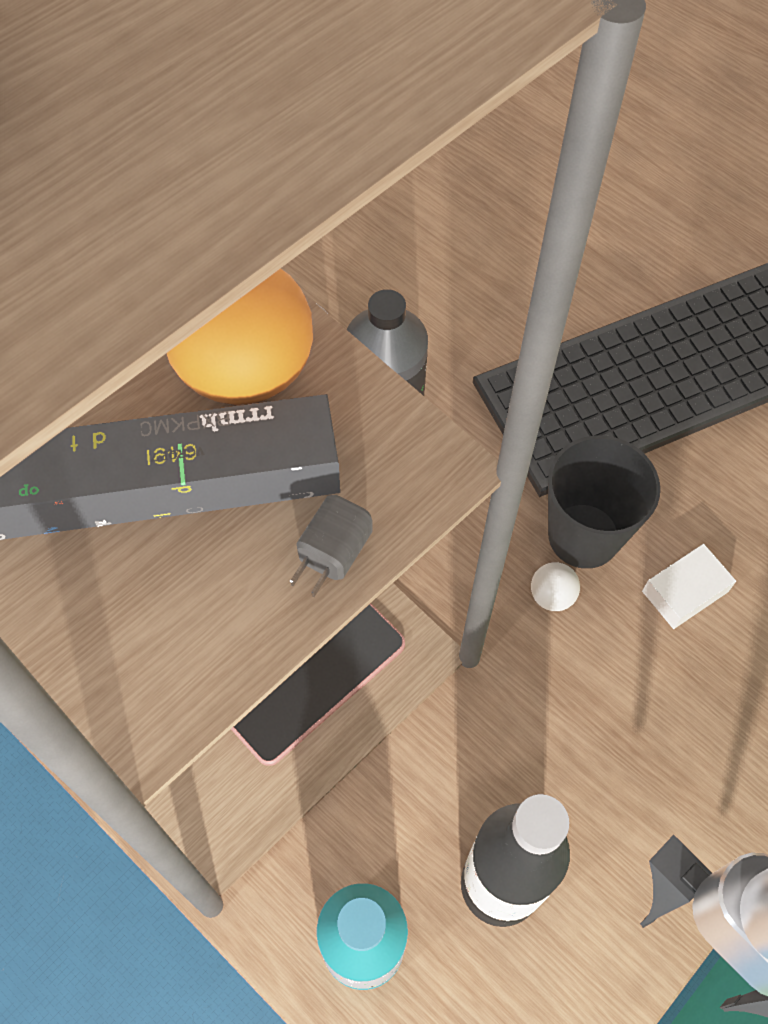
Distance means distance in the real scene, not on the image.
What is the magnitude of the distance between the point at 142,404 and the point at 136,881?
1.27 meters

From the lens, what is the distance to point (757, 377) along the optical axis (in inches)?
40.26

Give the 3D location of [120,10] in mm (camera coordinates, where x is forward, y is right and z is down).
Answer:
(356, -83, -158)

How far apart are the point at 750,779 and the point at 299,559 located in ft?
1.51

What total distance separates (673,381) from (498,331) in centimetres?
16.8

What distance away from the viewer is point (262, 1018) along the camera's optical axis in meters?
1.65

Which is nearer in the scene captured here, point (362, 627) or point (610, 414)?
point (362, 627)

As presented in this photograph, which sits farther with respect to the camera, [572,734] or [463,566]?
[463,566]

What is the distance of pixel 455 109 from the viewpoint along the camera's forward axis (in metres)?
0.34

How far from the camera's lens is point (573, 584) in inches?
35.84

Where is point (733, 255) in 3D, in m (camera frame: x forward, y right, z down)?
(1.106, 0.342, -0.251)

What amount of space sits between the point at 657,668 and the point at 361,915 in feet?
1.12

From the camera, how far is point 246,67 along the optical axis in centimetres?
34.5

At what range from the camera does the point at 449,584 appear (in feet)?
3.11

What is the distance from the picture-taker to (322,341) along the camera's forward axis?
0.68 metres

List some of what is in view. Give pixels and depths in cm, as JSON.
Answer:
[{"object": "bottle", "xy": [362, 935], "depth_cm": 69.8}, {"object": "keyboard", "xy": [651, 373], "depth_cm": 102.7}]

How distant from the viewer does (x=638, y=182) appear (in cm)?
114.7
